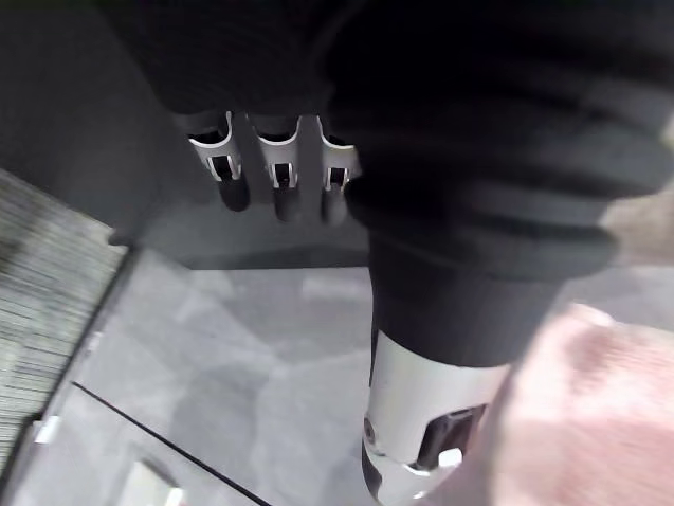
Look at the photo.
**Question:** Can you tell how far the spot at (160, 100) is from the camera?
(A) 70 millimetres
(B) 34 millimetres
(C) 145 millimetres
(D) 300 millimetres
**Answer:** A

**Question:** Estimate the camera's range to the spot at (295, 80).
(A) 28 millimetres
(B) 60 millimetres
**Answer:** B

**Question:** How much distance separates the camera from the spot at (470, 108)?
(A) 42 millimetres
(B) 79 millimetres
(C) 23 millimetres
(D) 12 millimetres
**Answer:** A

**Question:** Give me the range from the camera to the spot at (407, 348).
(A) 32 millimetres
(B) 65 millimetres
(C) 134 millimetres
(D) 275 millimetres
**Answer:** B

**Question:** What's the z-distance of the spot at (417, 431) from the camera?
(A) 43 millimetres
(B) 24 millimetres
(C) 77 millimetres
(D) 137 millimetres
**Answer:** C

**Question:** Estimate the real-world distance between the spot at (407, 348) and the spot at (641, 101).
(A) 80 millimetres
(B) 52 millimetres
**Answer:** B

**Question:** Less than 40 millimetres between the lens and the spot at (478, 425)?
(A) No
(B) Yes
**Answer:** A

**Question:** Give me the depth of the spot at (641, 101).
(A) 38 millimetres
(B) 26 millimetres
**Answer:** A

